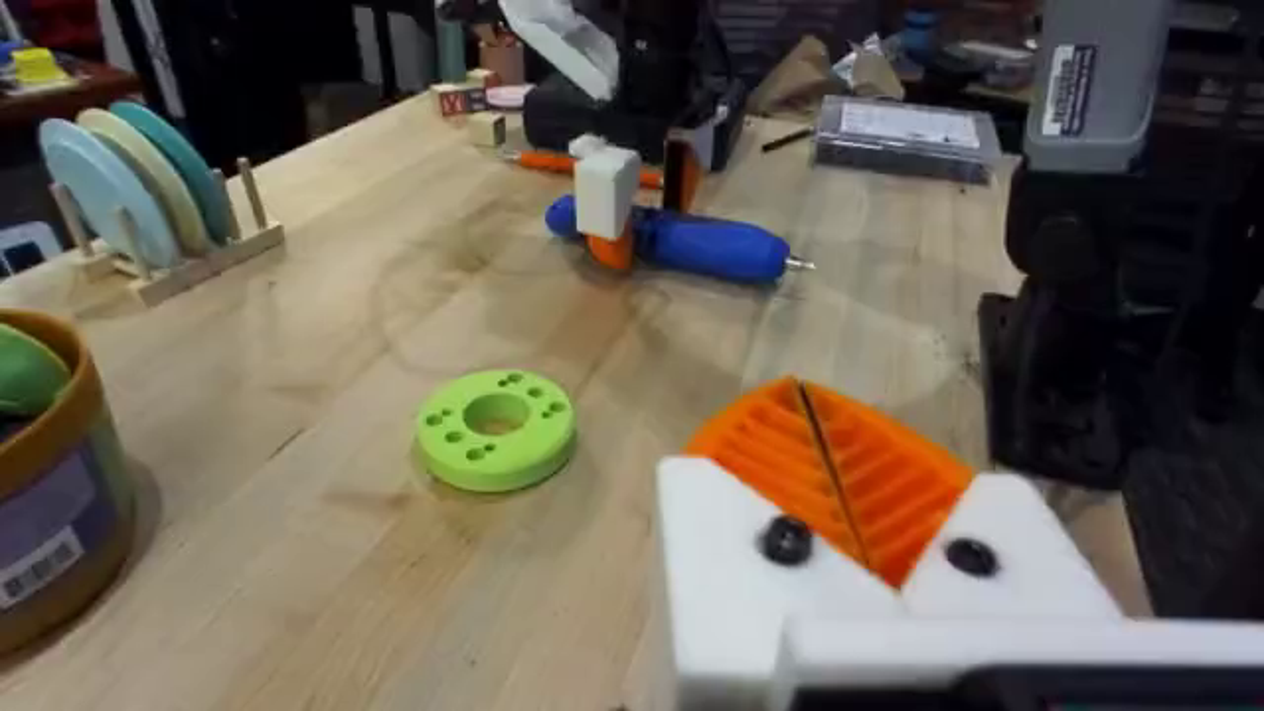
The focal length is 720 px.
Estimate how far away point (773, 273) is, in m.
0.55
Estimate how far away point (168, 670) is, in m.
0.29
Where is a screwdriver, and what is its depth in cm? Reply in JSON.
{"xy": [731, 249], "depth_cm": 55.1}
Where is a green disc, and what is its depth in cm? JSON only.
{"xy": [498, 415], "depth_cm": 42.0}
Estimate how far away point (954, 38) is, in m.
1.36
